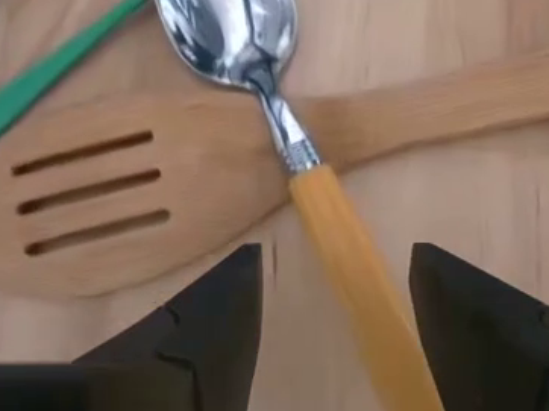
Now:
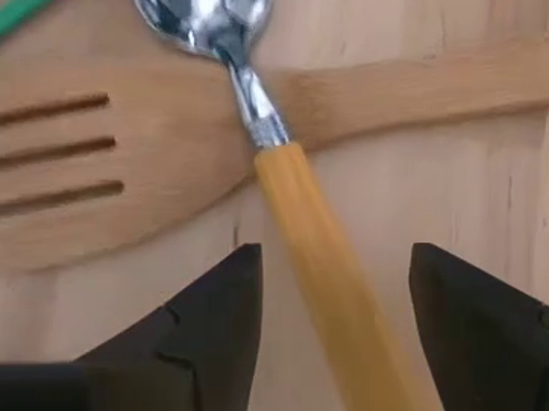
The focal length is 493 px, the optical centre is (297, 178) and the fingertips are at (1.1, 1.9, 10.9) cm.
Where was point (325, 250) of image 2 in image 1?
[357, 264]
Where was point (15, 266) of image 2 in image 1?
[75, 293]
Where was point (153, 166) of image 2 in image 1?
[195, 193]
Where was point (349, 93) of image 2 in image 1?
[374, 114]
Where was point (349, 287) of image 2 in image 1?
[384, 300]
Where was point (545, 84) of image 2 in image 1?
out of view
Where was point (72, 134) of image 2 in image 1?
[120, 168]
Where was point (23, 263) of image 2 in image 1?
[82, 289]
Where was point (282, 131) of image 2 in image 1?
[313, 154]
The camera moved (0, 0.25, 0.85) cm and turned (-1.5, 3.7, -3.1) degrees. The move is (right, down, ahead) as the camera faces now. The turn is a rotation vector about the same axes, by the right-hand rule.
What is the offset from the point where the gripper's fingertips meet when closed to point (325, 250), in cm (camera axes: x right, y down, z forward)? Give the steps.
Same point in image 1: (357, 264)
Lens distortion: small
Without the rotation = (357, 264) rotated by (1.5, -3.7, 3.1) degrees = (320, 253)
Shift in x = 320 − 325 = -5 px, too small to triangulate
Depth by eye ≈ 11.5 cm
Right of the camera = (x − centre x) × depth / focal length = (325 − 297) × 11.5 / 493 = 0.7 cm
Down from the camera = (y − centre y) × depth / focal length = (250 − 178) × 11.5 / 493 = 1.7 cm
Offset = (right, down, depth) − fingertips = (0.7, 1.7, 11.5) − (1.1, 1.9, 10.9) = (-0.4, -0.2, 0.6) cm
If I closed now, would that point be between the fingertips? maybe
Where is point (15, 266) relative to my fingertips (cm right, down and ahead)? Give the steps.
Same point in image 1: (75, 293)
Lens distortion: small
Without the rotation = (75, 293) rotated by (1.5, -3.7, 3.1) degrees = (31, 270)
Shift in x = 31 − 15 = 16 px
Pixels from centre = 31 − 297 = -266 px
Depth = (focal length × move right − pixels from centre × move ahead) / shift = (493 × 0 − (-266) × 0.85) / 16 = (0 − (-226.1)) / 16 = 226.1 / 16 = 14.1 cm
Right of the camera = (x − centre x) × depth / focal length = (15 − 297) × 14.1 / 493 = -8.1 cm
Down from the camera = (y − centre y) × depth / focal length = (266 − 178) × 14.1 / 493 = 2.5 cm
Offset = (right, down, depth) − fingertips = (-8.1, 2.5, 14.1) − (1.1, 1.9, 10.9) = (-9.2, 0.6, 3.2) cm
If I closed now, would that point be between the fingertips? no
